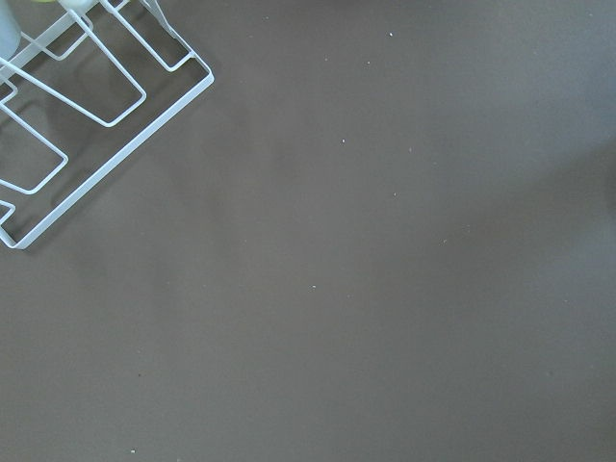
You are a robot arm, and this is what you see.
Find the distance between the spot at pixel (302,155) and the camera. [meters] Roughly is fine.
0.40 meters
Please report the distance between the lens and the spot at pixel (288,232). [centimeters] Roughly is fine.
39 centimeters
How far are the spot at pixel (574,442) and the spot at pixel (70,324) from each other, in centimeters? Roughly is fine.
44 centimeters
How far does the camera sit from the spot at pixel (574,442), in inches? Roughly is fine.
15 inches
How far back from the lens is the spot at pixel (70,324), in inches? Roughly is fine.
15 inches
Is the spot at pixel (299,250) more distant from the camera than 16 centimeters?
yes
